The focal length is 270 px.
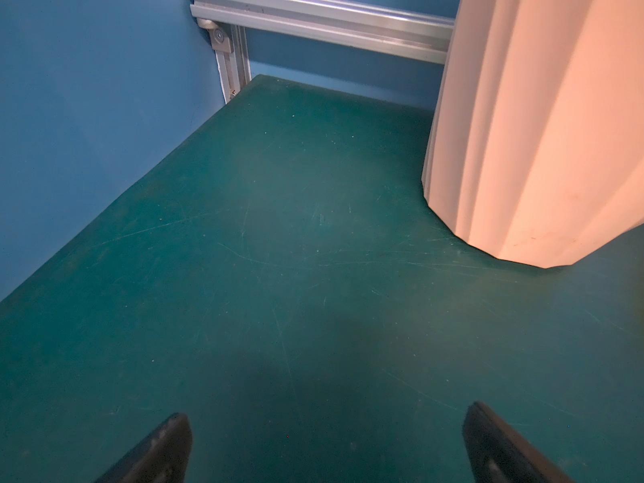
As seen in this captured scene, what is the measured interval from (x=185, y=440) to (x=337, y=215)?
186mm

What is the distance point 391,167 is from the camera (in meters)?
0.291

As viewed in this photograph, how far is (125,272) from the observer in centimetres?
19.0

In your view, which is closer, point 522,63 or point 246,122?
point 522,63

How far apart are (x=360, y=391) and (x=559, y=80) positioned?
173mm

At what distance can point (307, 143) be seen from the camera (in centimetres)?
30.8

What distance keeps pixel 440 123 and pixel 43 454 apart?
29.6cm

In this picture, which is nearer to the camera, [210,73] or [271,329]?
[271,329]

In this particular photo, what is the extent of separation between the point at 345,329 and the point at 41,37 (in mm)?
290

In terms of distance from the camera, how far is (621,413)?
0.154m

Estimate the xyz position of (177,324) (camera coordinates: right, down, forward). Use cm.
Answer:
(-9.3, 5.0, 16.9)

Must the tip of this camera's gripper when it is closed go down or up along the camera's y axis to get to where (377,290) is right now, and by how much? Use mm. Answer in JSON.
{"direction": "up", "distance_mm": 25}

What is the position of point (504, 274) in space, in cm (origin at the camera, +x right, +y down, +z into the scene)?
(14.5, 2.5, 21.3)

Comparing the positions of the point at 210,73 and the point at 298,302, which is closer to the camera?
the point at 298,302

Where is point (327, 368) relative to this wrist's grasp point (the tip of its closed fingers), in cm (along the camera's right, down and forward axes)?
(0.4, 1.3, 6.9)

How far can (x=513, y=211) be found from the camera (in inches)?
6.96

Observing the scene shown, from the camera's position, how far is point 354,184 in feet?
0.883

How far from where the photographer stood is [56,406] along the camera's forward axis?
136 millimetres

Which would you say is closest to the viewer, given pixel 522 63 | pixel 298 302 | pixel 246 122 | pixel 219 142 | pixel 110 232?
pixel 522 63

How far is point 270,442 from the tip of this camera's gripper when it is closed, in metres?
0.064

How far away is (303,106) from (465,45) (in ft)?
0.747

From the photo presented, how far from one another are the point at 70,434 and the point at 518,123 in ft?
0.908

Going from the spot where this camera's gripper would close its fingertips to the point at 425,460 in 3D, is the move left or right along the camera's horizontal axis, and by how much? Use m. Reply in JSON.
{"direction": "right", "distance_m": 0.055}

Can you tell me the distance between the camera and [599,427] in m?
0.148

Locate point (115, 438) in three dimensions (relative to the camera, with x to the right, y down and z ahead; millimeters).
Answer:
(-105, 93, 129)

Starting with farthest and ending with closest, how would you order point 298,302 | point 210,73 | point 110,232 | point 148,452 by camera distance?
point 210,73, point 110,232, point 298,302, point 148,452

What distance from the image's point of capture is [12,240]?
201 mm
